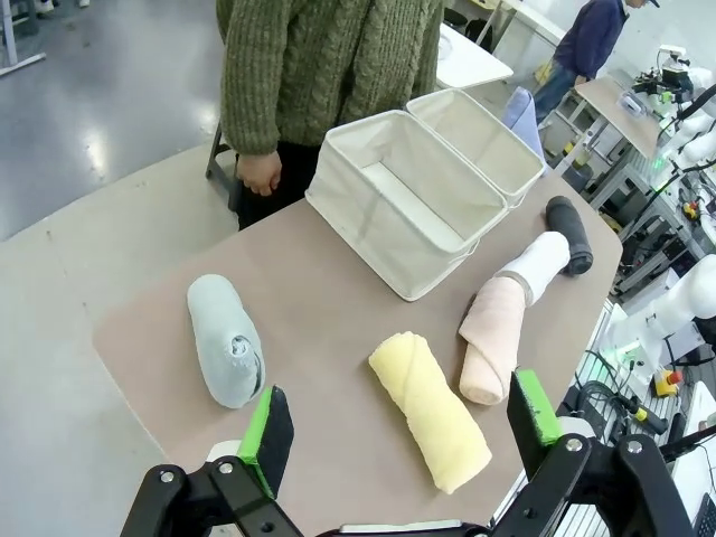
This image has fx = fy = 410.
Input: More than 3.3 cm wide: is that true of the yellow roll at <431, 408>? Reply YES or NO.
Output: YES.
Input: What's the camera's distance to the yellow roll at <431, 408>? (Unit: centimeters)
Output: 49.8 cm or so.
